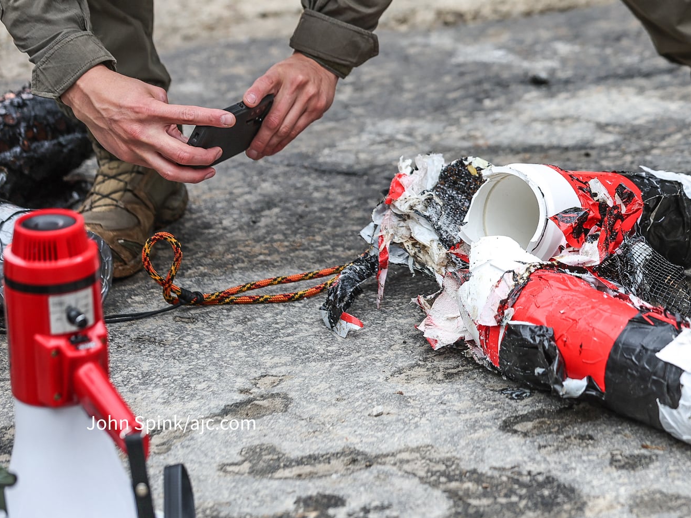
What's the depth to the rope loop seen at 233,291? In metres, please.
1.396 m
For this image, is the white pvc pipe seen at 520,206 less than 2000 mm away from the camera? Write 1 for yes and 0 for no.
1
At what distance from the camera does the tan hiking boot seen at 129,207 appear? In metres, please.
1.542 m
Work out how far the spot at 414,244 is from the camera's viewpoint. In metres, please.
1.368 m
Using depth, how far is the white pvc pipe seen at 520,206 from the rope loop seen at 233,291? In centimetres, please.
34.7 cm
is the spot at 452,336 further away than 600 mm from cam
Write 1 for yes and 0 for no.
1
